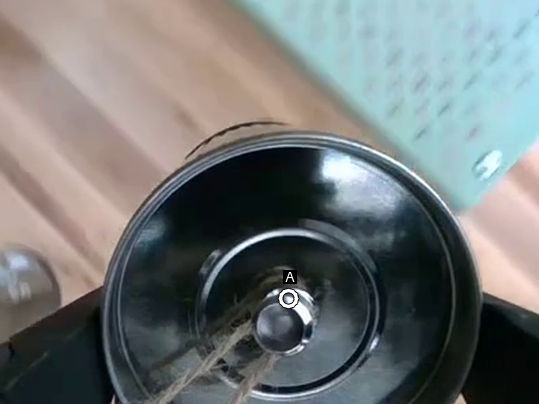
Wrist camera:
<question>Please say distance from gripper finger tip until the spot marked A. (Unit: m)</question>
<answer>Estimated at 0.03 m.</answer>
